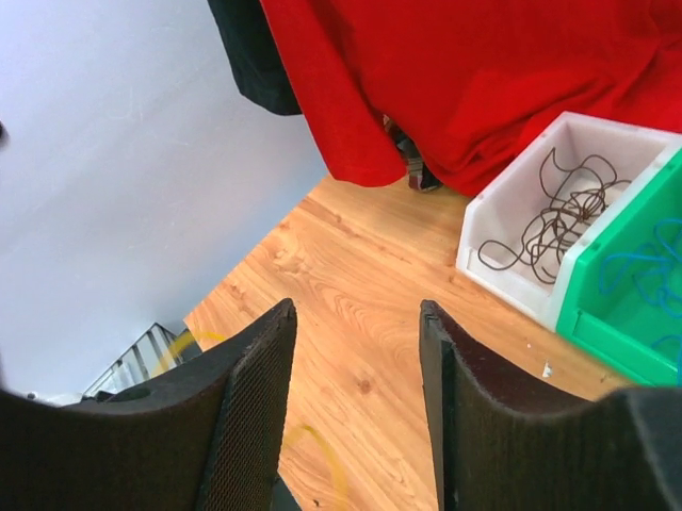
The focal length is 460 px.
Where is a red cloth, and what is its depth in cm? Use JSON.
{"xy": [470, 68], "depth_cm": 45.5}
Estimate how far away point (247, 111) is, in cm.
67.7
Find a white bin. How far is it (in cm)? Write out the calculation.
Location: (636, 148)
Edges: (493, 293), (613, 121)
Span in the image = √((613 − 493)² + (293 − 121)²) = 210 px
Physical span ≈ 18.6 cm
Distance = focal length × physical span ÷ span in the image = 460 × 18.6 ÷ 210 = 40.7 cm
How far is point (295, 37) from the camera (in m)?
0.363
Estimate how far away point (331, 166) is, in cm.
44.2
